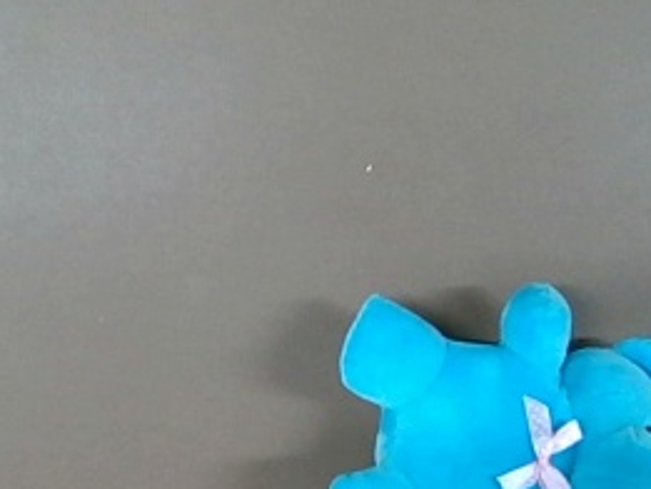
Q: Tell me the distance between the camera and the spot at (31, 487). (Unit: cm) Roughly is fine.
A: It's about 54 cm away.
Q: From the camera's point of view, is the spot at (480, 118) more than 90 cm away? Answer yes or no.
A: No
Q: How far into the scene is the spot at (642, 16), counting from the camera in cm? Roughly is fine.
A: 54 cm, roughly.
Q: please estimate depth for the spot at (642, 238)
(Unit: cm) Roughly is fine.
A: Around 54 cm.
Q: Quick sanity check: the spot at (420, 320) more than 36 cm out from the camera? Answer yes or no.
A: Yes
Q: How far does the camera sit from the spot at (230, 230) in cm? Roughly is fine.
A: Somewhere near 53 cm.
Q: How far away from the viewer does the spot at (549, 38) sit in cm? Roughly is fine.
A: Looks like 53 cm.
